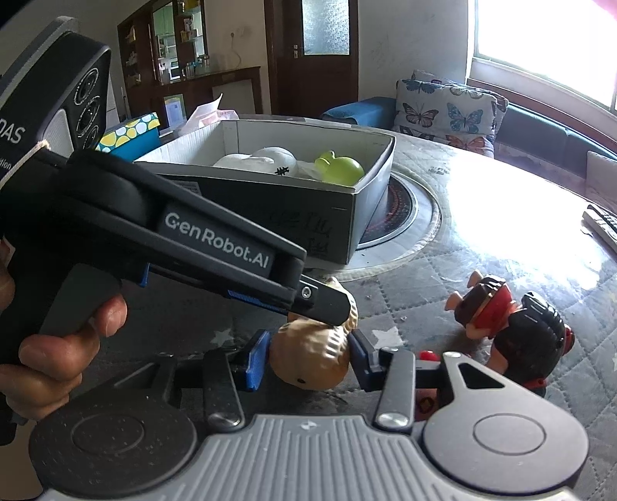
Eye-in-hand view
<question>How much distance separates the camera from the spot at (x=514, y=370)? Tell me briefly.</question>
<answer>About 5.2 inches from the camera.</answer>
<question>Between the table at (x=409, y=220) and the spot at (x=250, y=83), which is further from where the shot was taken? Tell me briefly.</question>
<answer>The spot at (x=250, y=83) is further away.</answer>
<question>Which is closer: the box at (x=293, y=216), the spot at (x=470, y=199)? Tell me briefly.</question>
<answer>The box at (x=293, y=216).</answer>
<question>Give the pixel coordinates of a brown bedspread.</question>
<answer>I don't see any brown bedspread in this image.</answer>
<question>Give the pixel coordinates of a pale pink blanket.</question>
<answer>I can't find the pale pink blanket in this picture.</answer>
